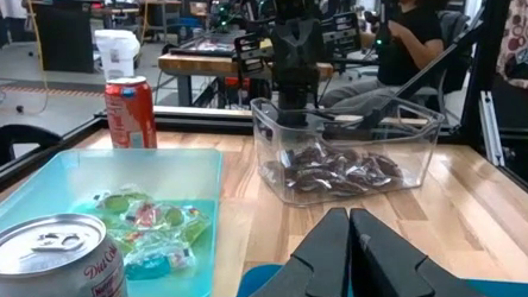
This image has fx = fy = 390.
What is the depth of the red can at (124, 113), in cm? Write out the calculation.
Physical span ≈ 6.1 cm
Edges: (109, 115), (152, 111)
Span in the image = √((152 - 109)² + (115 - 111)²) = 43 px
Depth = focal length · physical span / span in the image = 390 · 6.1 / 43 = 55.3 cm
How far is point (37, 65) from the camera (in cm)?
484.5
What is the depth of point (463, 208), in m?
0.523
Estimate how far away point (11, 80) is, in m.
4.503
